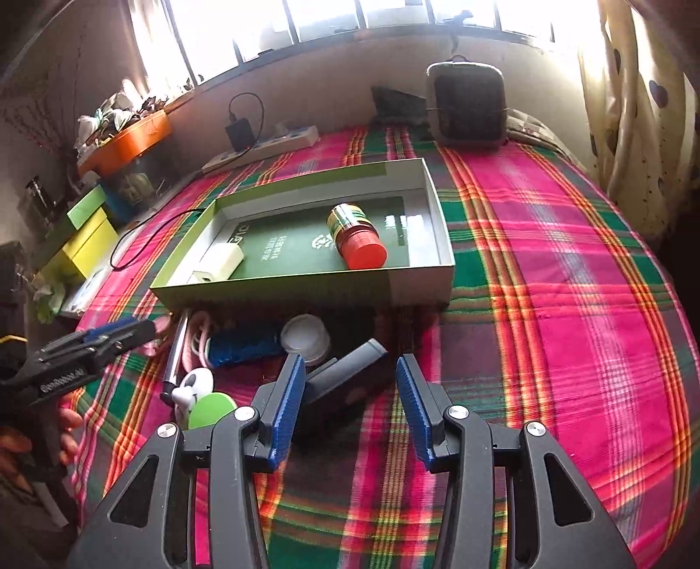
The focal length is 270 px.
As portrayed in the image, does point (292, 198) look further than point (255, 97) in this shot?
No

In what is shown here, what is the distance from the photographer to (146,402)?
15.9 cm

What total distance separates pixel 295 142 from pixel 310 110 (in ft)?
0.399

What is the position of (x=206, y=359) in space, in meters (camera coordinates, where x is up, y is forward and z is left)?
(-0.043, 0.158, 0.094)

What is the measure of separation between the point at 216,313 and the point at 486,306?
0.194 m

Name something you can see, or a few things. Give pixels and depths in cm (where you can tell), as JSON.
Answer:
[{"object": "curtain", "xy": [634, 110]}, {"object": "small grey heater", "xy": [466, 105], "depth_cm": 27.2}, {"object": "shallow green box", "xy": [271, 293], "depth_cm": 17.3}, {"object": "orange tray", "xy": [127, 140]}, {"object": "red-capped bottle", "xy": [357, 237], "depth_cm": 17.9}, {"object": "white cap", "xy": [306, 337], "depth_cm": 15.1}]

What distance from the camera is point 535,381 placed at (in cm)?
11.8

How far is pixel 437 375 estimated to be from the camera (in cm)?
13.7

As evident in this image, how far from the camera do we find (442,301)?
0.532 ft

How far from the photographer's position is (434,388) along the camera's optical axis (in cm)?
9.0

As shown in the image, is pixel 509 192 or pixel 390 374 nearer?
pixel 390 374

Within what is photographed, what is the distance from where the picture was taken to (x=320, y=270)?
0.678 feet

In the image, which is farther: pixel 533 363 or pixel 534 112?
pixel 534 112

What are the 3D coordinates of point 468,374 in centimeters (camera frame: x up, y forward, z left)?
(-4.4, 13.2, -6.6)

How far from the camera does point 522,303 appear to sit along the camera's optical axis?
0.151m

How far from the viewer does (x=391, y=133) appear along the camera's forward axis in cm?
41.2

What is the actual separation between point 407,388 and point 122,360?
10.51 inches

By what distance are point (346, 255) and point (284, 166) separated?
0.299 metres
